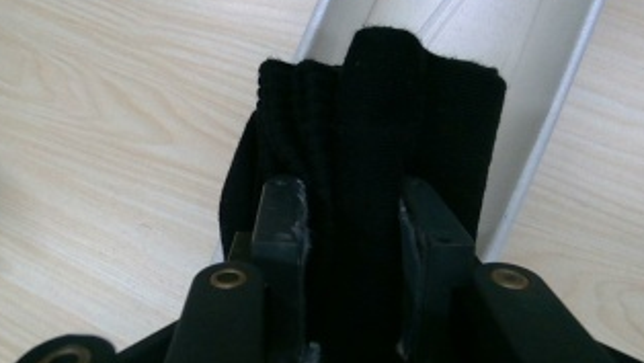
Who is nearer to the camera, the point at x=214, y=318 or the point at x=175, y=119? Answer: the point at x=214, y=318
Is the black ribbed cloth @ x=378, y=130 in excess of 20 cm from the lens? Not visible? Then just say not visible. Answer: nope
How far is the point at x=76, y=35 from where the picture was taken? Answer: 30.8 cm
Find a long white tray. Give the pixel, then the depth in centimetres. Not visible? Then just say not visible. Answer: x=528, y=7, 27.3 cm
